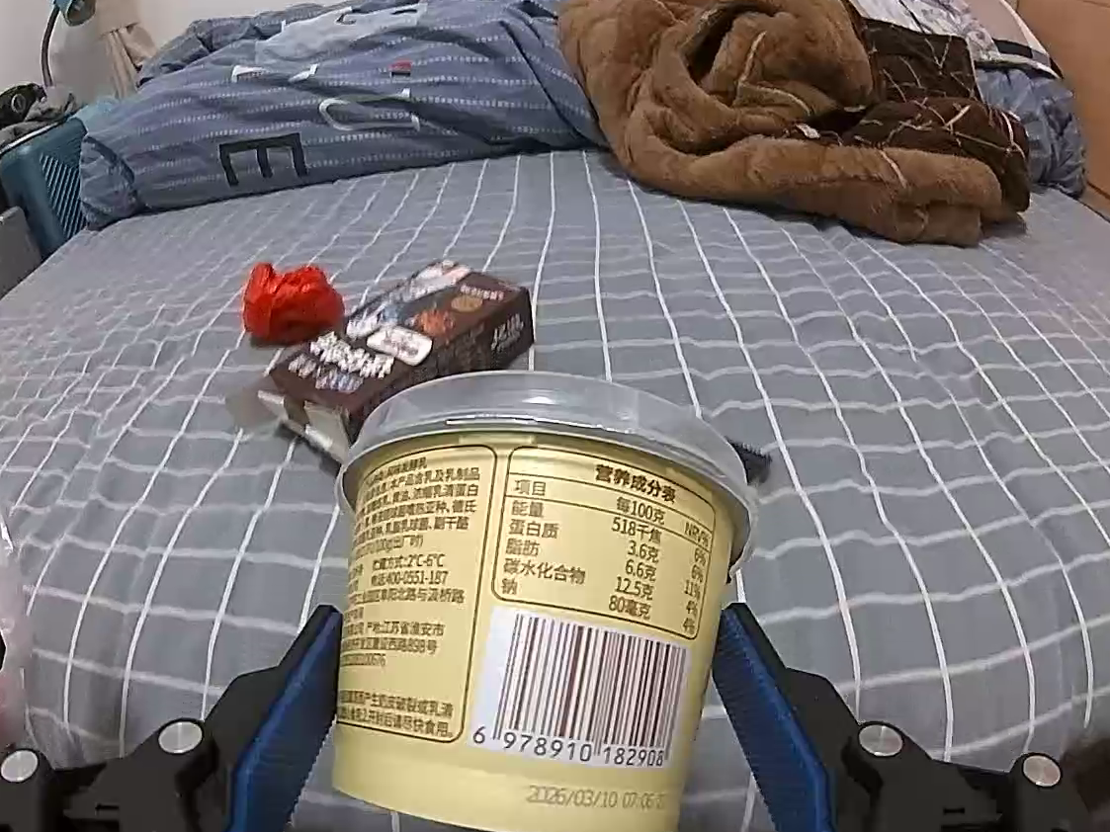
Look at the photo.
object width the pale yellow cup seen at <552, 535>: 7 centimetres
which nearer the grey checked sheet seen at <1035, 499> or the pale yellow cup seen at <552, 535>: the pale yellow cup
